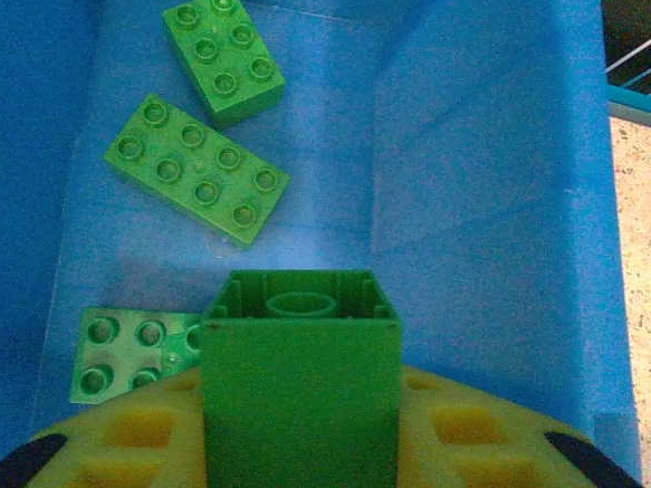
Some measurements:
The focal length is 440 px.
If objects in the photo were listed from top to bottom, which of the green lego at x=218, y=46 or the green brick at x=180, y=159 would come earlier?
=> The green lego
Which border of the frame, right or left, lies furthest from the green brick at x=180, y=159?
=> Right
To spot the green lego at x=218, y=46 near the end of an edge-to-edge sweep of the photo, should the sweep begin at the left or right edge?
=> Right
